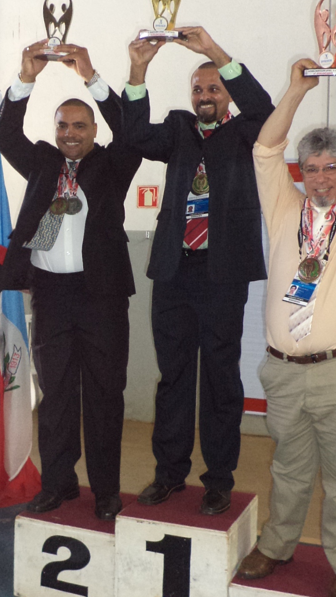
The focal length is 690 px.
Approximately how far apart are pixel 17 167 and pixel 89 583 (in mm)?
1550

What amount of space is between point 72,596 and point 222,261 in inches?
52.2

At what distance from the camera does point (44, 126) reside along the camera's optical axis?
17.9ft

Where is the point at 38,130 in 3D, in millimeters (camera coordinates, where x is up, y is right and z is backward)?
(1337, -1028, -5466)

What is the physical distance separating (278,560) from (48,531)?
0.82m

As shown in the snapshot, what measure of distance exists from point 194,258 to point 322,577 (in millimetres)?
1136

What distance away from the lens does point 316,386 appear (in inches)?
83.7

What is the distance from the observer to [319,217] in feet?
7.12

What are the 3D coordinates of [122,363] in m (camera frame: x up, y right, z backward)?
(-0.24, -0.17, -2.56)

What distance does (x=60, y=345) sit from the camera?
2.51 metres

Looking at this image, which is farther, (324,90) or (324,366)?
(324,90)

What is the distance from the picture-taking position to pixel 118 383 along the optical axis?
8.36 ft

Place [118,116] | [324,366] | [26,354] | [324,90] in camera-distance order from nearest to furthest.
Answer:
[324,366], [118,116], [26,354], [324,90]

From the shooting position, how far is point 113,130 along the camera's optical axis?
2587mm

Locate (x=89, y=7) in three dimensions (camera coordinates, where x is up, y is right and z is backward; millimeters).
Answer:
(2222, -600, -5245)

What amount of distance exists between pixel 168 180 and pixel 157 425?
2.90ft

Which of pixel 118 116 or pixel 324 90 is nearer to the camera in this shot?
pixel 118 116

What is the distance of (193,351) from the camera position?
246 centimetres

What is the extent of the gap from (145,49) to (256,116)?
43cm

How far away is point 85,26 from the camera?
17.3ft

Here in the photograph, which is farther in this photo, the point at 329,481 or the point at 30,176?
the point at 30,176

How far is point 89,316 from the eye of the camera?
2475 mm

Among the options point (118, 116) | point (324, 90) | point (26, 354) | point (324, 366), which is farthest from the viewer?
point (324, 90)
